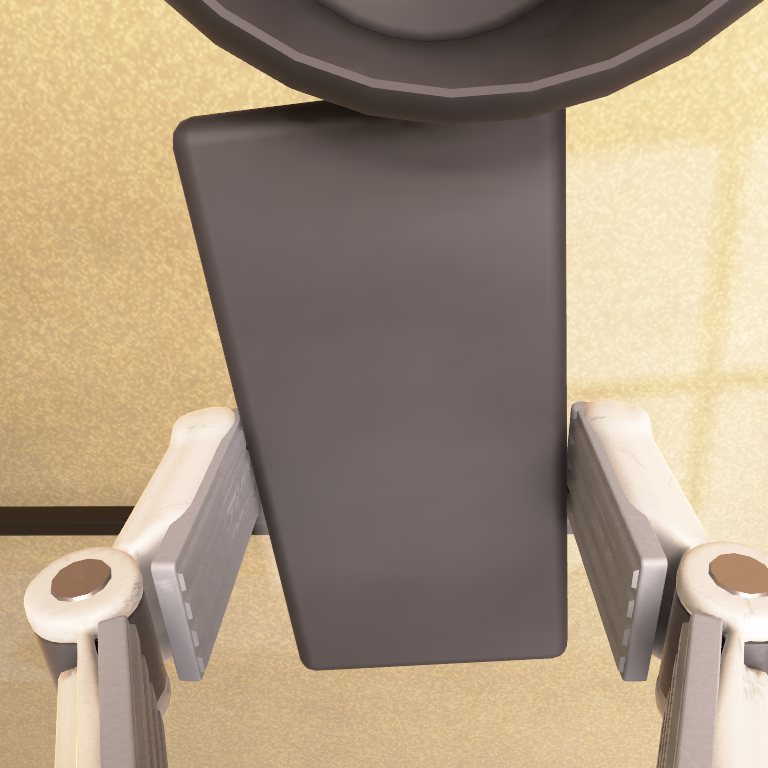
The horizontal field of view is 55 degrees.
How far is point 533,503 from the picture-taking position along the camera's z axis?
0.139 meters

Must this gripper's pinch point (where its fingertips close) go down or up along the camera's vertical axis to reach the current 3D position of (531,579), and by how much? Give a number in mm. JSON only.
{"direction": "down", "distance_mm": 20}

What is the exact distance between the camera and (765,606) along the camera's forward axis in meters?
0.090

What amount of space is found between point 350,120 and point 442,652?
0.365 ft

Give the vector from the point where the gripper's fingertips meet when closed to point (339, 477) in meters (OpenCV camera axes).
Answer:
(-0.013, -0.002, 0.003)

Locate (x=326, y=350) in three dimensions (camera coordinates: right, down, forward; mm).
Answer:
(-10, -6, 125)

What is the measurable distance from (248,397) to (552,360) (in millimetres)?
53

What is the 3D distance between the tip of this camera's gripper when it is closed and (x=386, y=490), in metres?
0.006

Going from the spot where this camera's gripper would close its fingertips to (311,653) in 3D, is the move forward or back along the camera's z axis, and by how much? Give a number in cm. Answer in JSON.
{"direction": "forward", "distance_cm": 2.6}

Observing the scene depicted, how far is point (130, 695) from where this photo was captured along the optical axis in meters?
0.084

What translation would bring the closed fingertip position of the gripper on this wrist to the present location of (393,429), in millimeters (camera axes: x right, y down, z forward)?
(-3, -11, -2)

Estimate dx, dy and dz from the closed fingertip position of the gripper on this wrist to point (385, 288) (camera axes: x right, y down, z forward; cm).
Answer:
(-0.4, -3.5, -1.5)

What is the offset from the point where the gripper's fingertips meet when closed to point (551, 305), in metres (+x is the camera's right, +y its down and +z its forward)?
(0.023, -0.032, -0.015)

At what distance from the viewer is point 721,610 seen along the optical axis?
0.090 metres

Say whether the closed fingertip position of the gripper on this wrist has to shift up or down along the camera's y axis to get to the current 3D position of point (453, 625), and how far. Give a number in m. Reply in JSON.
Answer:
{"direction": "down", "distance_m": 0.031}

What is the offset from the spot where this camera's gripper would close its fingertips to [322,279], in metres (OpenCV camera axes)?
(-0.015, -0.037, -0.016)

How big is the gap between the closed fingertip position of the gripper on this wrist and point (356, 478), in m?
0.010

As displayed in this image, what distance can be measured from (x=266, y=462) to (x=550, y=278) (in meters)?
0.061

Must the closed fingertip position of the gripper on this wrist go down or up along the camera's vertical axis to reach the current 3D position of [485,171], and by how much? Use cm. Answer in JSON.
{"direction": "up", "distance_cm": 5.1}

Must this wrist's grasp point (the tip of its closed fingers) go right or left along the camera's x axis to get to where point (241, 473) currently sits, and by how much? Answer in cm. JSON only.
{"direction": "left", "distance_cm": 3.1}
